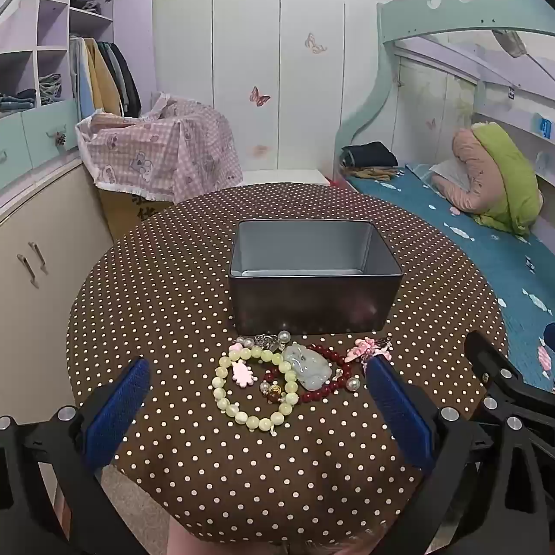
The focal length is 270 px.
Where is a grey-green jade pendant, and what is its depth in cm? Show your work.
Pixel: (309, 366)
Edges: (292, 343), (323, 384)
Apparent size = sqrt((323 - 292)^2 + (384 - 343)^2) = 51 px
Real size: about 4.2 cm
Distance = focal length * real size / apparent size = 270 * 4.2 / 51 = 22.2 cm
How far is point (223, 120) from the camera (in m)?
1.29
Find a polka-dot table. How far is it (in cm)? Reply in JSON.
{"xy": [182, 271], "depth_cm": 32.5}
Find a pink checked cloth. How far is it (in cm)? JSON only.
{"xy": [165, 145], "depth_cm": 84.1}
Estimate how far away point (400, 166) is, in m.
1.62
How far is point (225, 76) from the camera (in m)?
1.25
